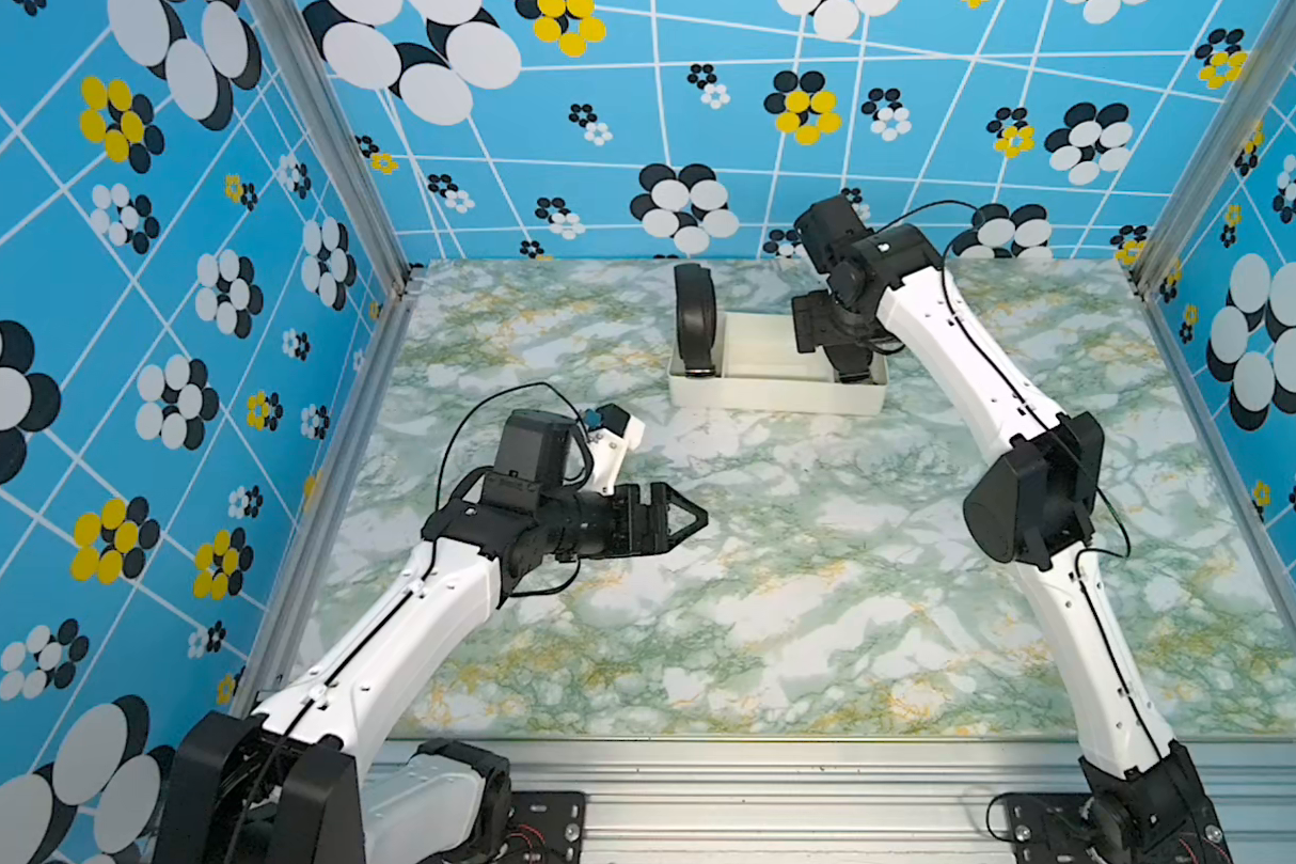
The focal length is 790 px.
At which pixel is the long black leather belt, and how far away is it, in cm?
(697, 298), 97.0 cm
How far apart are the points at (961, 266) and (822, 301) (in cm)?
43.9
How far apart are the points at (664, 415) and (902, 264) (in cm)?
46.1
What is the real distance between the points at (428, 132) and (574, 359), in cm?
36.9
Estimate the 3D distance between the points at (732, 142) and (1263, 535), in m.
0.861
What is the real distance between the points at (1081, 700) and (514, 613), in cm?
59.0
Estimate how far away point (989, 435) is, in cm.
64.4
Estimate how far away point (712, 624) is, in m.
0.887
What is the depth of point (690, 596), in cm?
90.7
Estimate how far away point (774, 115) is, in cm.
106.5
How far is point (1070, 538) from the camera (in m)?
0.667
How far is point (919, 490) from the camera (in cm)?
99.3
